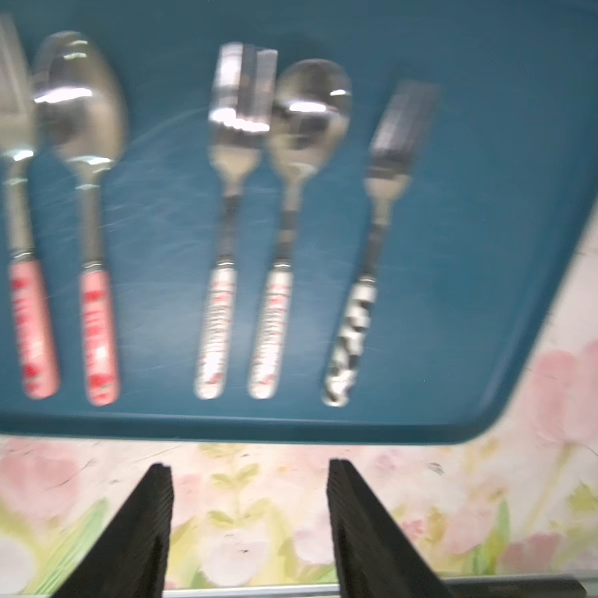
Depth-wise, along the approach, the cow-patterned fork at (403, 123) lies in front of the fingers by 12.9 cm.
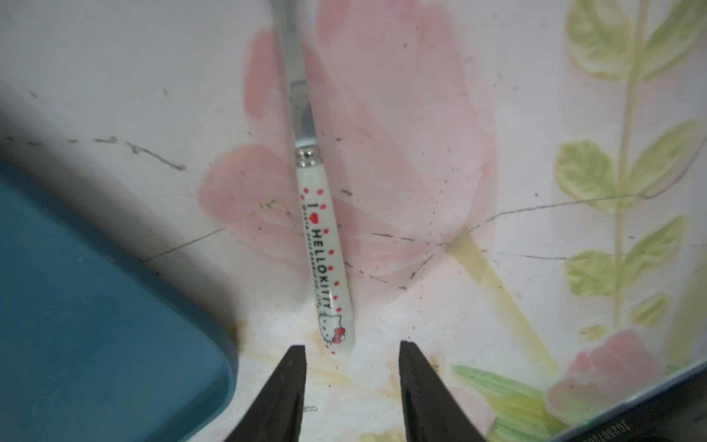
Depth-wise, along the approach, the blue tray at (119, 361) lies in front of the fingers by 1.1 cm.
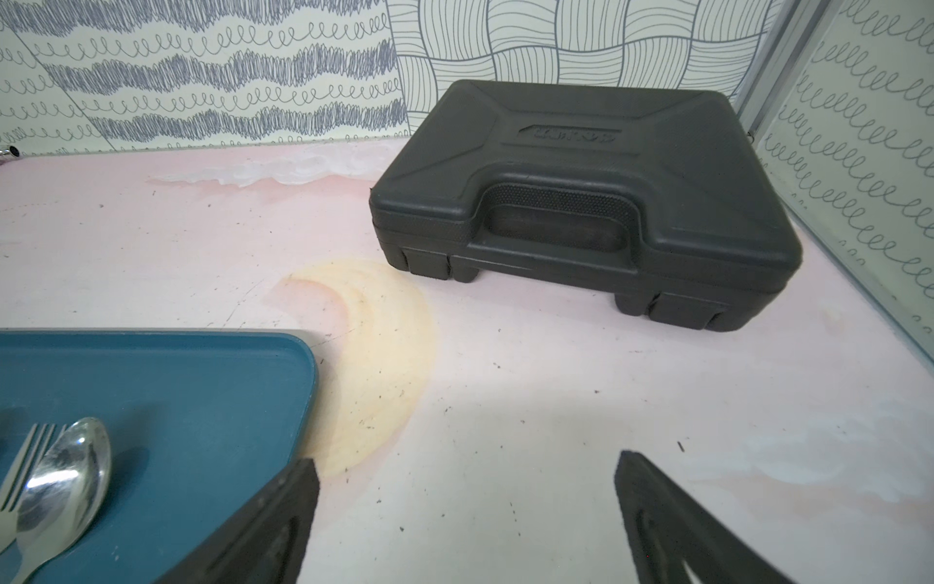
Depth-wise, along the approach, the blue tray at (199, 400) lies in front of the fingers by 7.9 cm.
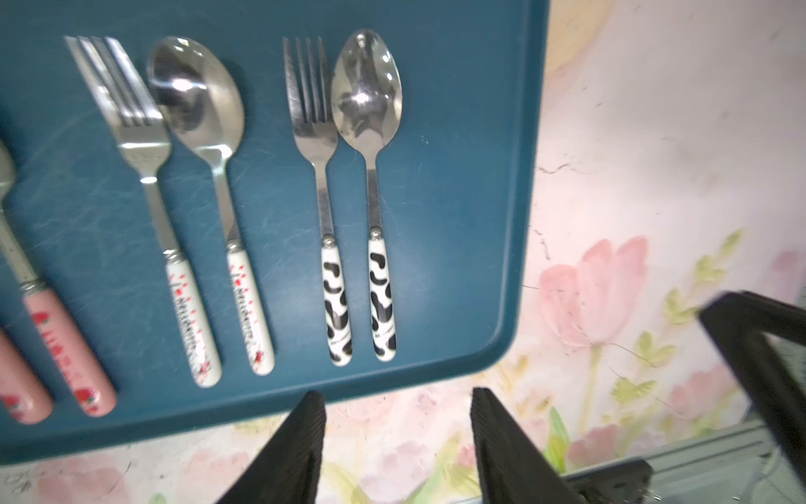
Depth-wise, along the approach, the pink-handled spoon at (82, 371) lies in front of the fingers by 4.8 cm.
